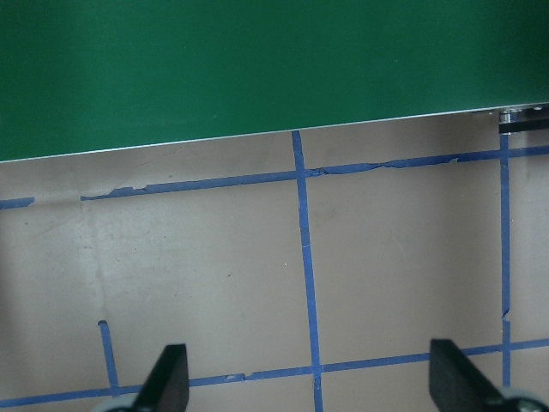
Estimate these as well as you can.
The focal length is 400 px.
- Which has the larger depth value, the point at [174, 163] or the point at [436, 98]?
- the point at [174, 163]
- What depth would a depth sensor at the camera report for the point at [92, 184]? (Unit: cm) A rough figure will do.
- 45 centimeters
- Which sits further from the lens, the point at [9, 136] or the point at [99, 239]?
- the point at [99, 239]
- Tell me how far it is between the point at [485, 152] and the point at [92, 184]. (Unit: cm) A rough figure will do.
- 45 centimeters
- Depth reading at the point at [485, 152]? (Unit: cm) A rough figure will do.
- 46 centimeters
- What depth would a depth sensor at the camera report for the point at [420, 249]? (Unit: cm) A rough figure will do.
- 48 centimeters
